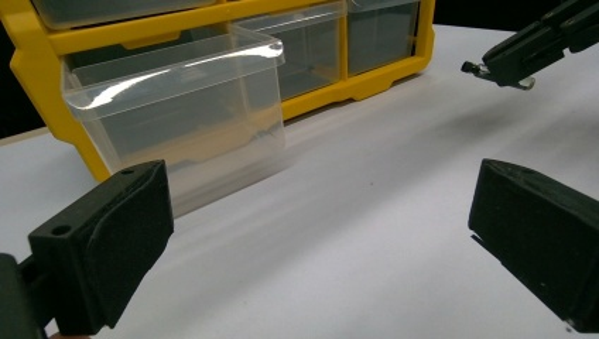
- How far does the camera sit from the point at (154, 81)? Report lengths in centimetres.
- 15.4cm
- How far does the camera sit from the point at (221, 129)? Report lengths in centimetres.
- 19.7cm
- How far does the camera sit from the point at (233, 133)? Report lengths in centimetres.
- 20.4cm
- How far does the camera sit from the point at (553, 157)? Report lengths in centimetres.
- 23.7cm
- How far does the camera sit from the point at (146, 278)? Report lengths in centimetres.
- 17.6cm
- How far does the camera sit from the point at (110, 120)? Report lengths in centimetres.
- 15.7cm
